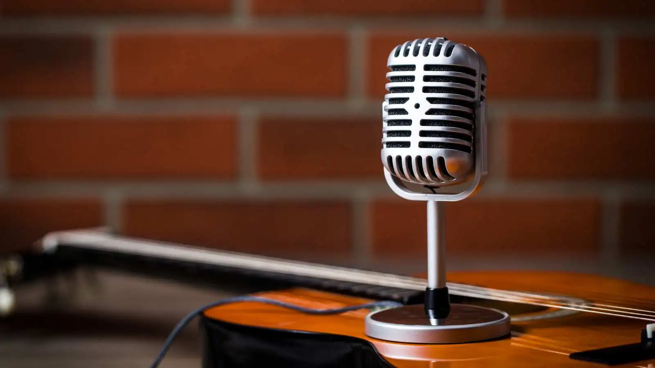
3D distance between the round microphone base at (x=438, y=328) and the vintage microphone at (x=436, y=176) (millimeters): 93
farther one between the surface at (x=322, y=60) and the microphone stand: surface at (x=322, y=60)
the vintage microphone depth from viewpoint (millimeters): 713
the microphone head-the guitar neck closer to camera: microphone head
